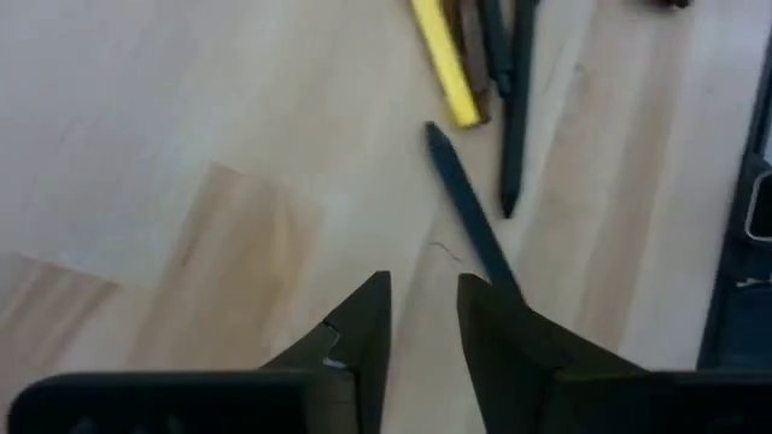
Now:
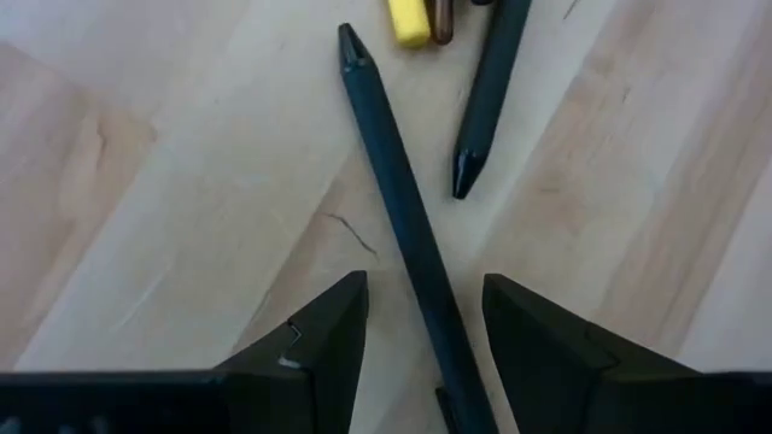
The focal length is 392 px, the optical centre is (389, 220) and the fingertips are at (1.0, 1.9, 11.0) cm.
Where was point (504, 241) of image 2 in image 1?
[532, 239]
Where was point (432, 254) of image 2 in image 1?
[497, 255]
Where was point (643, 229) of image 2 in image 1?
[604, 216]
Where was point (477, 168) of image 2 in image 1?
[515, 197]
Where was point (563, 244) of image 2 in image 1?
[564, 234]
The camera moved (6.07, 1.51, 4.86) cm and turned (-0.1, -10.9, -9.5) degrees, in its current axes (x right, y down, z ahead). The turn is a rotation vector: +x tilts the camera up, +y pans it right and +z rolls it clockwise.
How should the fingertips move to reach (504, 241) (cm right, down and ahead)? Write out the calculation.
In image 1: (532, 239)
Lens distortion: small
With the camera's turn undone = (532, 239) rotated by (0.1, 10.9, 9.5) degrees = (618, 272)
Shift in x = 618 - 504 = 114 px
Pixels from centre = 618 - 389 = 229 px
Depth = (focal length * move right - pixels from centre * move ahead) / shift = (392 * 6.07 - 229 * 4.86) / 114 = (2379.44 - 1112.94) / 114 = 1266.5 / 114 = 11.1 cm
Right of the camera = (x - centre x) * depth / focal length = (504 - 389) * 11.1 / 392 = 3.3 cm
Down from the camera = (y - centre y) * depth / focal length = (241 - 220) * 11.1 / 392 = 0.6 cm
Offset = (right, down, depth) - fingertips = (3.3, 0.6, 11.1) - (1.0, 1.9, 11.0) = (2.3, -1.3, 0.1) cm
Between the fingers? maybe
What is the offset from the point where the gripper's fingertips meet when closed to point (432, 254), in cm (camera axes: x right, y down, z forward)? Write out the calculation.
In image 1: (497, 255)
Lens distortion: small
With the camera's turn undone = (497, 255) rotated by (0.1, 10.9, 9.5) degrees = (574, 282)
Shift in x = 574 - 432 = 142 px
Pixels from centre = 574 - 389 = 185 px
Depth = (focal length * move right - pixels from centre * move ahead) / shift = (392 * 6.07 - 185 * 4.86) / 142 = (2379.44 - 899.1) / 142 = 1480.34 / 142 = 10.4 cm
Right of the camera = (x - centre x) * depth / focal length = (432 - 389) * 10.4 / 392 = 1.1 cm
Down from the camera = (y - centre y) * depth / focal length = (254 - 220) * 10.4 / 392 = 0.9 cm
Offset = (right, down, depth) - fingertips = (1.1, 0.9, 10.4) - (1.0, 1.9, 11.0) = (0.1, -1.0, -0.6) cm
Between the fingers? maybe
